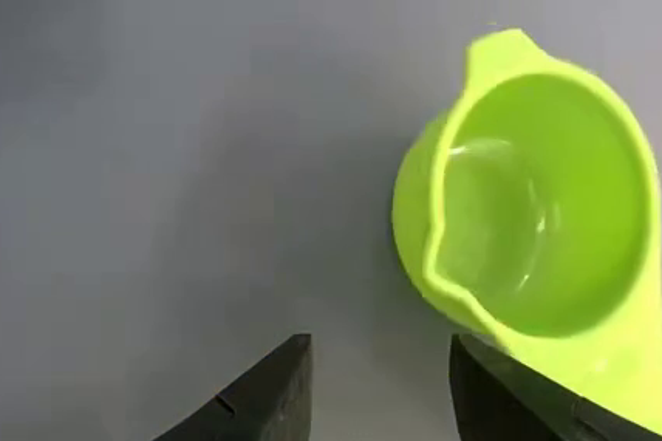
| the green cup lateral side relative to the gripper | right |
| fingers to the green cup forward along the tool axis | 0.042 m |
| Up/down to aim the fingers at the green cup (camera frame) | up |
